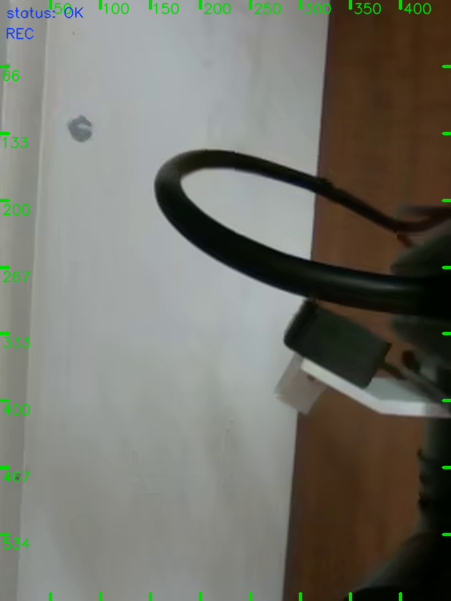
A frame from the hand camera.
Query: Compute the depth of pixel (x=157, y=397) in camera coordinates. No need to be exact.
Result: Around 46 centimeters
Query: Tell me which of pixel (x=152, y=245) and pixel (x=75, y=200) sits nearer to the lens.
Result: Pixel (x=75, y=200)
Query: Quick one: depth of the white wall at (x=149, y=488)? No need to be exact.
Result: Around 46 centimeters
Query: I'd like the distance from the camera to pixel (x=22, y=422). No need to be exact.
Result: Around 36 centimeters
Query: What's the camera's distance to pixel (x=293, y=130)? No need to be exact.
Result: Around 59 centimeters
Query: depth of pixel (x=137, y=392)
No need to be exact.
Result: Around 44 centimeters
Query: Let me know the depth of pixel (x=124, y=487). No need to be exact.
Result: Around 43 centimeters
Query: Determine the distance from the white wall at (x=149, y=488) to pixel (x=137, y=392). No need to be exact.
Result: Around 9 centimeters
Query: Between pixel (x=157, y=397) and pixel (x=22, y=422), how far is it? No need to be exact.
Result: Around 12 centimeters
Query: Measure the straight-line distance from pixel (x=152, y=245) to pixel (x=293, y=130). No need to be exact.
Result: Around 24 centimeters
